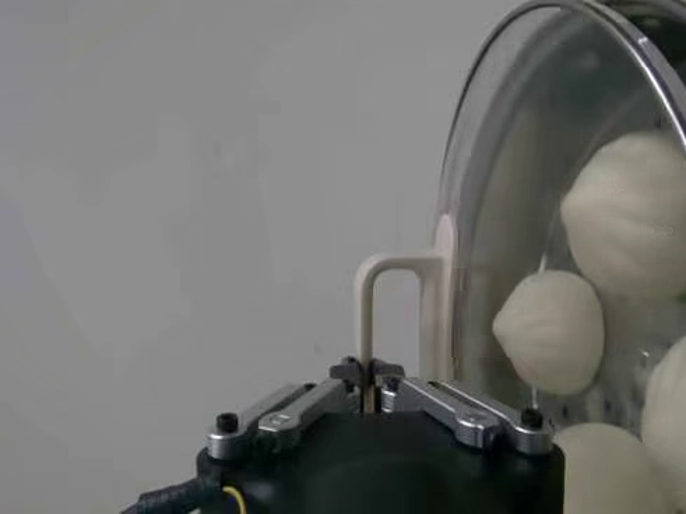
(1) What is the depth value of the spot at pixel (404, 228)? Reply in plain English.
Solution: Looking through the camera, the spot at pixel (404, 228) is about 55 centimetres away.
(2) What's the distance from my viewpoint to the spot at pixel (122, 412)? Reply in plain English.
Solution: The spot at pixel (122, 412) sits 56 centimetres from the camera.
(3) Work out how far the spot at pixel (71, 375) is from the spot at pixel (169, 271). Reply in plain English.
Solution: The distance separating the spot at pixel (71, 375) and the spot at pixel (169, 271) is roughly 18 centimetres.
